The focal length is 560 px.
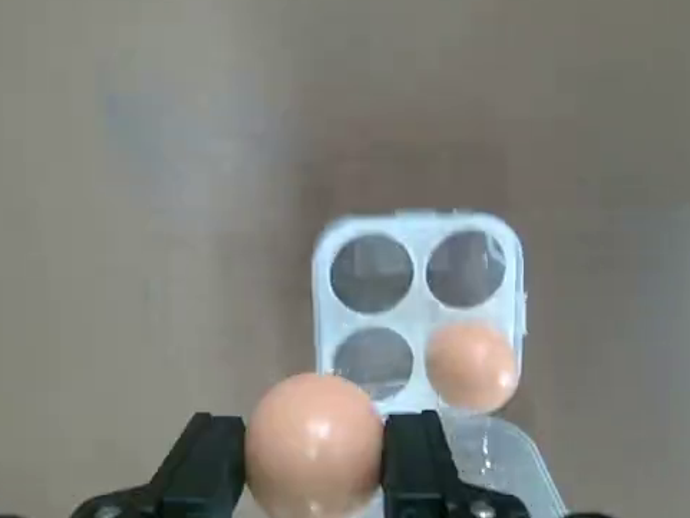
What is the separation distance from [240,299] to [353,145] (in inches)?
3.86

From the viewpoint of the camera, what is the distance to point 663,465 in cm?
32.8

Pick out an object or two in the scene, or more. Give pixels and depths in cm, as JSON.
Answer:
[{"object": "egg", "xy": [313, 448], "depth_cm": 12.1}]

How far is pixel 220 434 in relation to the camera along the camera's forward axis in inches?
4.91

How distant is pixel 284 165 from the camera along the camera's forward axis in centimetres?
28.1

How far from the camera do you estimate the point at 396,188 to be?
28.7cm

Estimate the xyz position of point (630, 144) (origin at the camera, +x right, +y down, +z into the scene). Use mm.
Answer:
(154, -62, 295)

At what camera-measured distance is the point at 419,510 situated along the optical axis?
0.102 m

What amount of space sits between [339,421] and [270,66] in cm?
20.0

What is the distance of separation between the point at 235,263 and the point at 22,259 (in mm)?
105

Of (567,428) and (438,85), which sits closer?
(438,85)

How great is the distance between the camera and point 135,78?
26.8 cm

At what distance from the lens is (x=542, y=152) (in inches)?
11.48

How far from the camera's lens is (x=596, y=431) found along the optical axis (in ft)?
1.049

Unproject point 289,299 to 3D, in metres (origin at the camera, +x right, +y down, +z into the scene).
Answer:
(-0.029, 0.021, 0.291)

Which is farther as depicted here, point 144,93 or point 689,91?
point 689,91

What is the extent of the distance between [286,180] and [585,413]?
216 millimetres

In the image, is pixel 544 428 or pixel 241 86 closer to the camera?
pixel 241 86
